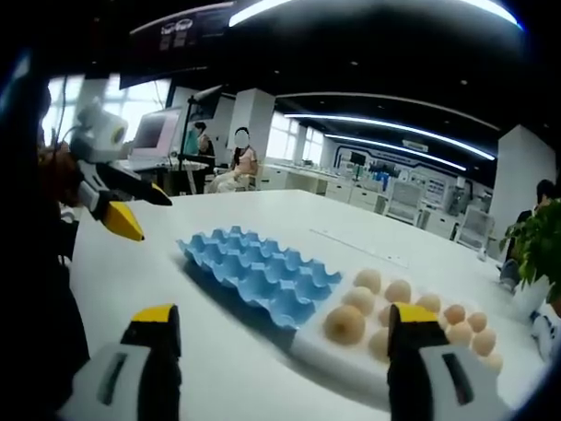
How far does the camera sit from the spot at pixel (426, 245) (centimetres)? Answer in a sentence.
That's 57 cm.
The spot at pixel (222, 222) is it farther from camera than the spot at pixel (320, 134)? (Y/N)
N.
Tell me: the spot at pixel (375, 114) or the spot at pixel (400, 167), which is nearer the camera? Tell me briefly.
Should be the spot at pixel (375, 114).
Say the depth of the spot at pixel (391, 164). Give it in centimetres. Tell me briefly.
Close to 473 cm.
